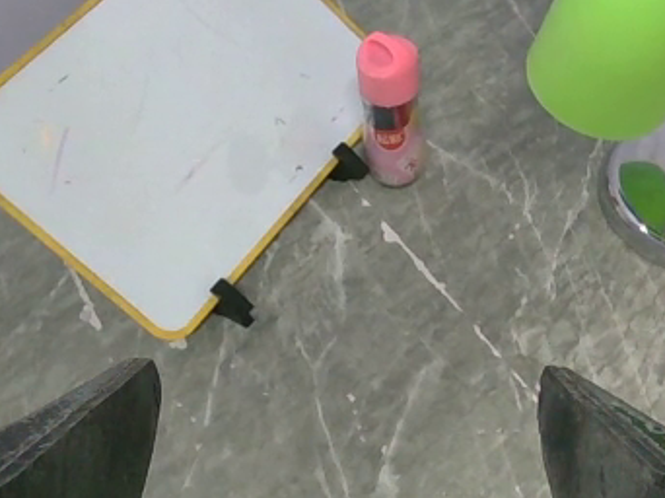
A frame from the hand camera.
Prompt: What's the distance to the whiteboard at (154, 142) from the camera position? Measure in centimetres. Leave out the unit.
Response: 54.8

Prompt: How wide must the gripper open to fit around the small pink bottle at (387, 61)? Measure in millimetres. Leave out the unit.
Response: 36

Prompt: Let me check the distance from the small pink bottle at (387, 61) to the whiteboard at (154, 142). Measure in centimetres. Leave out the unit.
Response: 17.8

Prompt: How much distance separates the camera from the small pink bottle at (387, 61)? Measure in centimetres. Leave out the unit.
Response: 50.3

